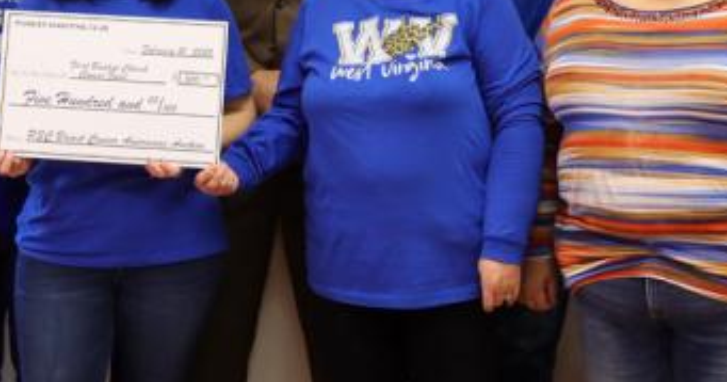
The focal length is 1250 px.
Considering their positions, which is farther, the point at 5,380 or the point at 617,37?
the point at 5,380

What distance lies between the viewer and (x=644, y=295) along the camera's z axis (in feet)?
6.88

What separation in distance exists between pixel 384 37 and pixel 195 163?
409 millimetres

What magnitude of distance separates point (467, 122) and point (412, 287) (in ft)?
0.98

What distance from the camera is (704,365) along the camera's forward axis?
2116 millimetres

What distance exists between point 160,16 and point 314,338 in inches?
27.9

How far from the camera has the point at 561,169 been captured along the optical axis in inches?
84.6

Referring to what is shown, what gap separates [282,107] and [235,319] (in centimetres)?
74

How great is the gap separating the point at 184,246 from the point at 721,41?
1004 millimetres

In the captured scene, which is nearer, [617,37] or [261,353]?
[617,37]

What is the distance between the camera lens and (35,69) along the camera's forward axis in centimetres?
223

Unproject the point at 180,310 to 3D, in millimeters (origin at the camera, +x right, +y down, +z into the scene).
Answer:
(-339, 219, 2323)

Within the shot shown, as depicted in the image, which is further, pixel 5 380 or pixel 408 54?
pixel 5 380

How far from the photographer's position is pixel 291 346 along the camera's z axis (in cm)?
314

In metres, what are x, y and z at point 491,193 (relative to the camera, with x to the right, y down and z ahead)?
(0.22, 0.00, 2.17)

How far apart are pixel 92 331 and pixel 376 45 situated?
29.0 inches

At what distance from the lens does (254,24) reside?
8.91 ft

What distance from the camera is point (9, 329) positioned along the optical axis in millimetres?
2964

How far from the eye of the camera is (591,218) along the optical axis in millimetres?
2112

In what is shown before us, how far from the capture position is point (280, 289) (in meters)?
3.11

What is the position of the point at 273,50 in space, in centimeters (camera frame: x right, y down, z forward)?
(-20, -31, 271)
